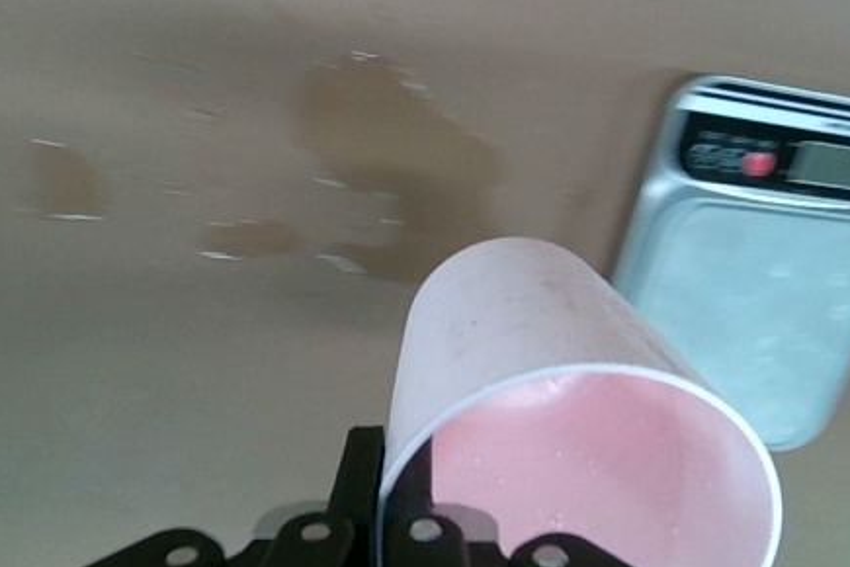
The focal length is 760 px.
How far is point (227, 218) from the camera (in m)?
0.334
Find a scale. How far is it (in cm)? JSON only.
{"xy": [766, 239], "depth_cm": 36.3}
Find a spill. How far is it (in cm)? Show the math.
Location: (71, 190)
Edges: (38, 179), (102, 179)
Span in the image = 102 - 38 = 64 px
Actual span ≈ 2.5 cm
Depth = focal length × actual span / span in the image = 760 × 2.5 / 64 = 29.7 cm
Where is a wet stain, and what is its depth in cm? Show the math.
Location: (376, 130)
Edges: (334, 177), (494, 148)
Span in the image = √((494 - 334)² + (177 - 148)²) = 163 px
Actual span ≈ 7.4 cm
Depth = focal length × actual span / span in the image = 760 × 7.4 / 163 = 34.5 cm
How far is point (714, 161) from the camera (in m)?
0.354
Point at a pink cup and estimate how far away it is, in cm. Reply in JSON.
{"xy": [567, 423], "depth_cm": 20.4}
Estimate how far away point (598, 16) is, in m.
0.333
